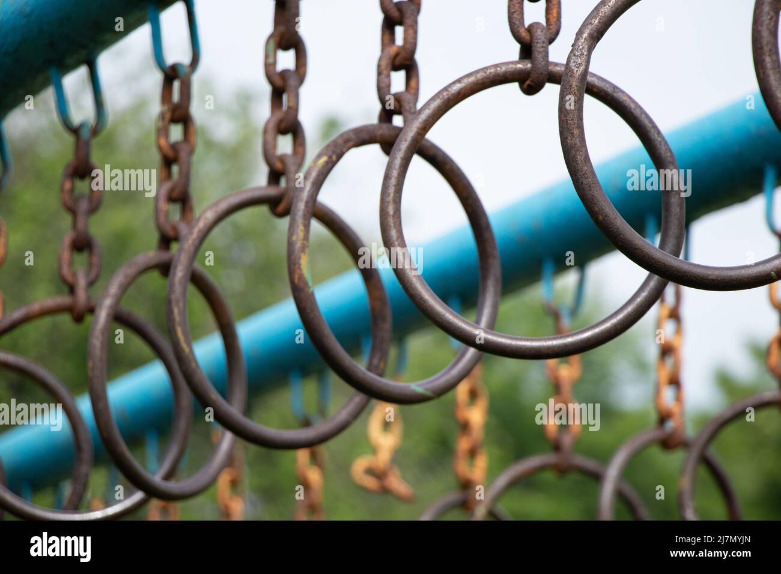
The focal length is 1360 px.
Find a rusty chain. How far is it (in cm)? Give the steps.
Pixel: (671, 369)
Endpoints: (671, 447), (674, 285)
Span in pixels = √((674 - 671)² + (447 - 285)²) = 162 px
Real span ≈ 14.8 cm
Distance from the camera = focal length × real span / span in pixels = 1360 × 14.8 / 162 = 124.2 cm
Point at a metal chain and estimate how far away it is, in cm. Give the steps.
Pixel: (175, 157)
Endpoints: (167, 249), (178, 63)
Span in pixels = √((178 - 167)² + (249 - 63)²) = 186 px
Real span ≈ 13.9 cm
Distance from the camera = focal length × real span / span in pixels = 1360 × 13.9 / 186 = 101.6 cm
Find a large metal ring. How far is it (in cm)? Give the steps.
Pixel: (438, 304)
Endpoints: (438, 93), (607, 340)
Span in pixels = √((607 - 438)² + (340 - 93)²) = 299 px
Real span ≈ 18.2 cm
Distance from the camera = focal length × real span / span in pixels = 1360 × 18.2 / 299 = 82.8 cm
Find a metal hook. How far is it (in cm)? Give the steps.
Pixel: (95, 95)
Endpoints: (55, 65), (93, 137)
Span in pixels = √((93 - 55)² + (137 - 65)²) = 81 px
Real span ≈ 6.3 cm
Distance from the camera = focal length × real span / span in pixels = 1360 × 6.3 / 81 = 105.8 cm
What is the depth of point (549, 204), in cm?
124.1
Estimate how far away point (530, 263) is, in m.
1.260
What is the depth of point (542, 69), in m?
0.843
